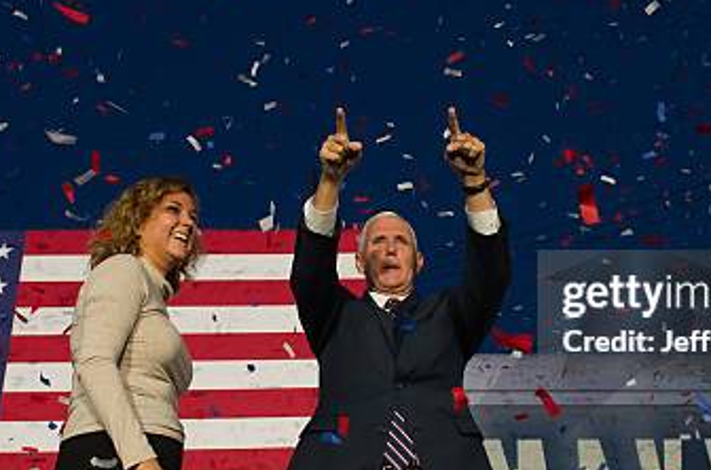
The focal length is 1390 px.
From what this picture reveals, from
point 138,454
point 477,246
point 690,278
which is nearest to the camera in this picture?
point 138,454

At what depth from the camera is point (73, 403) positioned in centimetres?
295

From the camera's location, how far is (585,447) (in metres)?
5.19

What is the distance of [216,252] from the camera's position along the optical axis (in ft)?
17.5

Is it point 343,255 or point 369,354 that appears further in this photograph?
point 343,255

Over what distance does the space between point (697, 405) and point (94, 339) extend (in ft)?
10.0

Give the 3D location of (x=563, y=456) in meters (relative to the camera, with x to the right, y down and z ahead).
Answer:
(0.77, 0.82, 5.16)

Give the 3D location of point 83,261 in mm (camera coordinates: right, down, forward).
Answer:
(-1031, 99, 5361)

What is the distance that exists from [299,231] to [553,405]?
2.08 metres

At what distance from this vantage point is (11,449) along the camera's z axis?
16.4ft

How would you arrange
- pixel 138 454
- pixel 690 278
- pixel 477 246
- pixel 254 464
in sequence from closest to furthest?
pixel 138 454 < pixel 477 246 < pixel 254 464 < pixel 690 278

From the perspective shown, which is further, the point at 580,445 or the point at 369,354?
the point at 580,445

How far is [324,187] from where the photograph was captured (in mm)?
3506

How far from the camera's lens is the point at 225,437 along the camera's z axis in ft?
16.2

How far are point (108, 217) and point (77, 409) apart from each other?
0.54 metres

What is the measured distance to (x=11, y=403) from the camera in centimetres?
509

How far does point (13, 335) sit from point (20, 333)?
0.08ft

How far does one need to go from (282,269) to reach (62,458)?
2.46 m

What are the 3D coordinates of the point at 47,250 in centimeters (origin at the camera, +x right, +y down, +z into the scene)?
(-118, 6, 542)

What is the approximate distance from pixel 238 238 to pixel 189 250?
6.80 feet

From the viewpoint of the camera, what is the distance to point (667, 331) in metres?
7.67

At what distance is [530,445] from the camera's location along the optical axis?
17.1ft

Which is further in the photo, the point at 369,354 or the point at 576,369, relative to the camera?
the point at 576,369
